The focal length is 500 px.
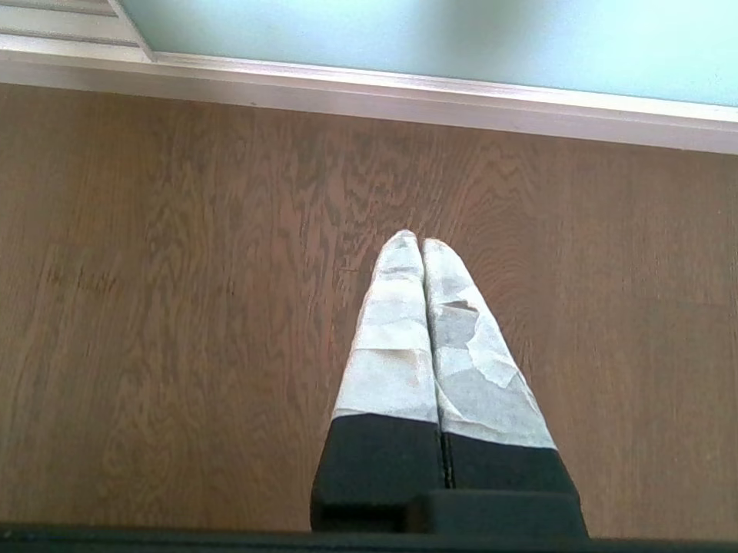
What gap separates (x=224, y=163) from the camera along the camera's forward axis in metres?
0.669

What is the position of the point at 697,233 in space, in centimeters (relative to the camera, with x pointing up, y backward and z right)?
(5.9, -66.3, 44.6)

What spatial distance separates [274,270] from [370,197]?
16.0 centimetres

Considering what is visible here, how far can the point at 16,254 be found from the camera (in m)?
0.642

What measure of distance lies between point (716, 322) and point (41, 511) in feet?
2.892

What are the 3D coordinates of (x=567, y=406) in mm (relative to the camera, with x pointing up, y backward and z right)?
(-166, -623, 252)

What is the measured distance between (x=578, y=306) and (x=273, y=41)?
498 mm

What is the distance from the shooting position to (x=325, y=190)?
664 mm

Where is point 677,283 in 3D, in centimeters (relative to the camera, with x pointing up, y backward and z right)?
(-0.9, -65.2, 41.2)

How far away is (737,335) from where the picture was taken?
64.4cm

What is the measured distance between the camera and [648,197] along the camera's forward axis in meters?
0.668

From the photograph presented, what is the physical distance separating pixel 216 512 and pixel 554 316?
0.486 meters

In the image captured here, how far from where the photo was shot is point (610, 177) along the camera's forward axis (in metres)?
0.671

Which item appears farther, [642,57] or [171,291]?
[171,291]

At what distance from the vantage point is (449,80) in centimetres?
60.4

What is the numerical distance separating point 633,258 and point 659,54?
0.833ft

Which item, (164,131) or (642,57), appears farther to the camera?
(164,131)

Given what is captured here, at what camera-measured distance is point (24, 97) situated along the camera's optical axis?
0.682 metres

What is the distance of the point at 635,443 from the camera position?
619mm

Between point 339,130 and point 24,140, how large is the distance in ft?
1.407
